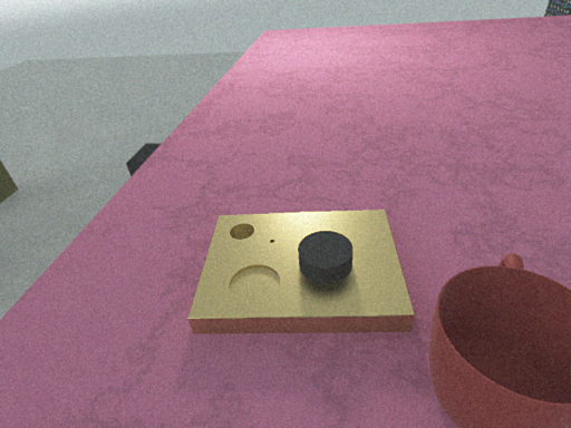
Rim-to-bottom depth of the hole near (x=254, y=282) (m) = 0.003
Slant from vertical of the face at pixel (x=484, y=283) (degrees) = 1
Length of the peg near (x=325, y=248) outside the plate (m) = 0.017
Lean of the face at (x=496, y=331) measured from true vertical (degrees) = 13
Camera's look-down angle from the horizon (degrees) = 37
